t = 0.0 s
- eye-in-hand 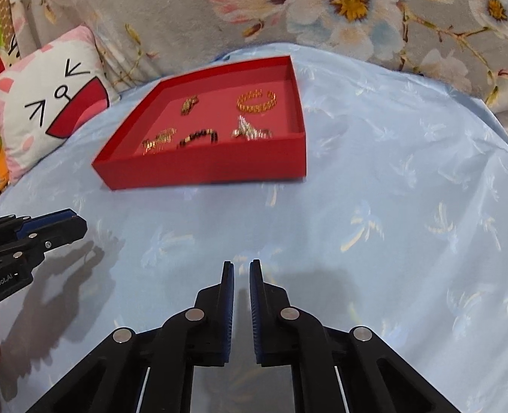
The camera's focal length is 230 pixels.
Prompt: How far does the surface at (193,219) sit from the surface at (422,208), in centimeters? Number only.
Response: 22.4

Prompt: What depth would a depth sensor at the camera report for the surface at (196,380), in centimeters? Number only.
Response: 11.8

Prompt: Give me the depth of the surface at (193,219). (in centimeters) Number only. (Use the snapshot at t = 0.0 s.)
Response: 21.3

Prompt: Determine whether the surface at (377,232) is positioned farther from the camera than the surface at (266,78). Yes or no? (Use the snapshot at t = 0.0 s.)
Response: no

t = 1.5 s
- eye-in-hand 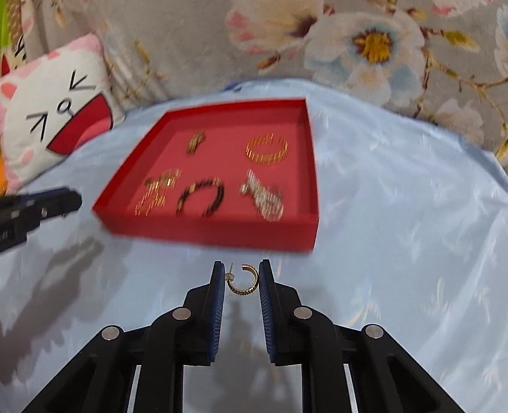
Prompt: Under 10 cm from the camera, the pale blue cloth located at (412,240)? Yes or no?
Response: no

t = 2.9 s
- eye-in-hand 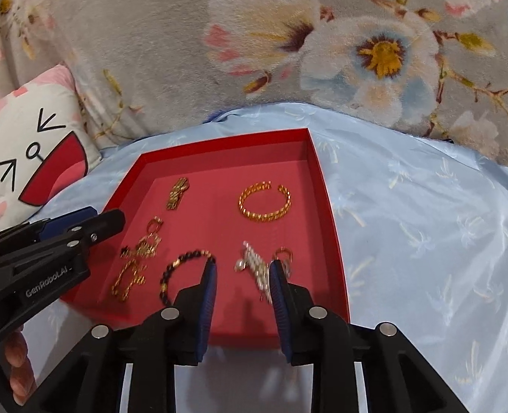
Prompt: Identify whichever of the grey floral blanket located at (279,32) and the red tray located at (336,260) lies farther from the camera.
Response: grey floral blanket

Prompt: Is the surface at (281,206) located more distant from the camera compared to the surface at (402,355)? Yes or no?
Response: yes

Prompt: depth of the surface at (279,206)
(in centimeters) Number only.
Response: 25.7

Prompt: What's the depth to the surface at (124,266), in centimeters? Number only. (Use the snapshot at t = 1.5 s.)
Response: 22.0

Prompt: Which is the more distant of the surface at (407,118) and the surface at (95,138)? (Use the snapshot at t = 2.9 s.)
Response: surface at (95,138)

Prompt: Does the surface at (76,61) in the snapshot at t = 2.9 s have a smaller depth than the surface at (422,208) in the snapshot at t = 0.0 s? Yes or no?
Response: no

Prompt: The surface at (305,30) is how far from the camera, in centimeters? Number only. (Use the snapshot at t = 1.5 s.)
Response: 30.3

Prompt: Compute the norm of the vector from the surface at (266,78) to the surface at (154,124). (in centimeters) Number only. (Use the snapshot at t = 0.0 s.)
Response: 20.6

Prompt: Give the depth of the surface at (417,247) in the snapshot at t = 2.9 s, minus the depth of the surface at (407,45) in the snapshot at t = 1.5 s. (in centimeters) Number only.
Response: -4.0

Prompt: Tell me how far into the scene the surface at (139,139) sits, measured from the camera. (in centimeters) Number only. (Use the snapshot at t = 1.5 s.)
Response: 40.6

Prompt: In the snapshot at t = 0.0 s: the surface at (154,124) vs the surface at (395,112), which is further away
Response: surface at (154,124)

